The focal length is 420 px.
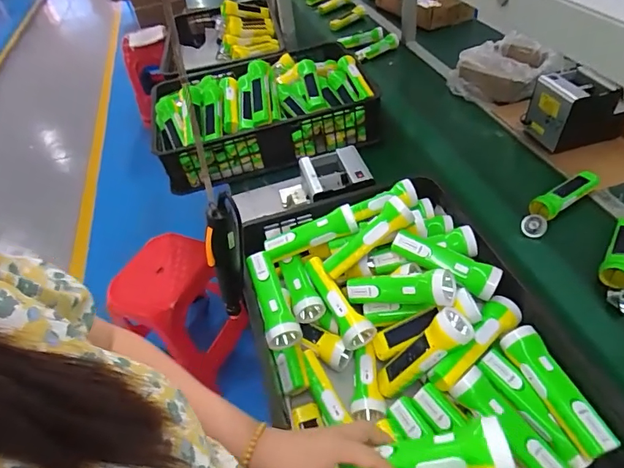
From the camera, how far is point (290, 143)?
1.147 metres

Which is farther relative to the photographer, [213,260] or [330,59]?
[330,59]

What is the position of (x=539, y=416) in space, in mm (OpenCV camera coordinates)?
(307, 247, 573)

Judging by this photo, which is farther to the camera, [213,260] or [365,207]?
[365,207]

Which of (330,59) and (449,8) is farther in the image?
(449,8)

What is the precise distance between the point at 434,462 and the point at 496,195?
0.760m

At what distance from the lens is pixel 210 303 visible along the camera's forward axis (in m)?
1.915

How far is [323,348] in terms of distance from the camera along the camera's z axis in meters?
0.703

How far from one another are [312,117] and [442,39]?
2.675 feet

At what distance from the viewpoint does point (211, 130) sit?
1075 mm

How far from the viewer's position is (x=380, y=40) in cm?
158.2

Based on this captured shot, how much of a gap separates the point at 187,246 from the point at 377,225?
93.6 centimetres

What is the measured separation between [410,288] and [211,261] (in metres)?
0.304

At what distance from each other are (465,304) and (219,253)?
379mm

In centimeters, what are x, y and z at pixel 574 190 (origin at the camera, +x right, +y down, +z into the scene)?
(57.3, -9.4, 92.3)

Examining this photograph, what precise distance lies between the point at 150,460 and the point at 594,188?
1026mm

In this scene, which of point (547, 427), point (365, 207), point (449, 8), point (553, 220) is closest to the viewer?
point (547, 427)

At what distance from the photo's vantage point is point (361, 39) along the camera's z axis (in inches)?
64.62

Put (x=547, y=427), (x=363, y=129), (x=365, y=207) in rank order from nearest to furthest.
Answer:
(x=547, y=427) < (x=365, y=207) < (x=363, y=129)

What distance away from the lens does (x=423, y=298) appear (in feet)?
2.069

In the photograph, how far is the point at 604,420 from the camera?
53.4cm

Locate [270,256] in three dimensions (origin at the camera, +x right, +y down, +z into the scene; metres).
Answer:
(-0.074, 0.041, 0.762)

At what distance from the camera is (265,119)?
105.5 centimetres
